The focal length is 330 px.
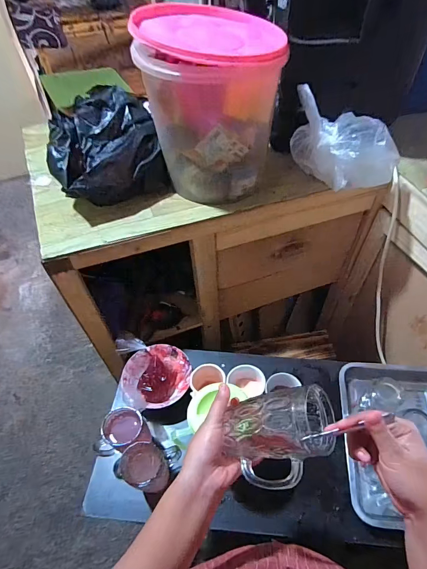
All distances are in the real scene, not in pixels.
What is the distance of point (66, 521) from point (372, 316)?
4.741ft

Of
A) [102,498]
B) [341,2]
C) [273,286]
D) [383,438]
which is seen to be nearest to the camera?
[383,438]

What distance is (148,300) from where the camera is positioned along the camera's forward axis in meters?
0.93

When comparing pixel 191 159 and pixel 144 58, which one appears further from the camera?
pixel 191 159

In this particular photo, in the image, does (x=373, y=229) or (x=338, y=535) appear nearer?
(x=338, y=535)

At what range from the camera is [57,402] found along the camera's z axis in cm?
159.7

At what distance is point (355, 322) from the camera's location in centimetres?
102.3

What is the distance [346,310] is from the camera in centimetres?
107.4

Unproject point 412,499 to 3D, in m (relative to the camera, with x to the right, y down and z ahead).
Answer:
(0.196, 0.209, 0.272)

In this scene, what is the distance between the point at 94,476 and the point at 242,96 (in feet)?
2.50

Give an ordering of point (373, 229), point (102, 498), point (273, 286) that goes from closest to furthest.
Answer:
1. point (102, 498)
2. point (373, 229)
3. point (273, 286)

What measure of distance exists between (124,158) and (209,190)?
0.558 ft

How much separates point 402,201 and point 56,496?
1656 millimetres

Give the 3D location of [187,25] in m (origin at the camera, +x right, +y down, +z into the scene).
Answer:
(-0.036, -0.427, 0.670)

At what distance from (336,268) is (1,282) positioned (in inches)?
82.81

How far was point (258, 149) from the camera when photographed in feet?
2.31

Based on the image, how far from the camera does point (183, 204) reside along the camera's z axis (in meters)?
0.74

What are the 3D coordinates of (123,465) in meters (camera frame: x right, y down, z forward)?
(-0.160, 0.329, 0.554)

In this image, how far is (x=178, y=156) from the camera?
703 mm

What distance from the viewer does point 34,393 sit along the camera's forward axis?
1.64 meters

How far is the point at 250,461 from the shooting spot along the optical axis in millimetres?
349

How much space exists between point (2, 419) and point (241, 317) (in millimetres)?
1299

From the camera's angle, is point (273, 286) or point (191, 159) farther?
point (273, 286)
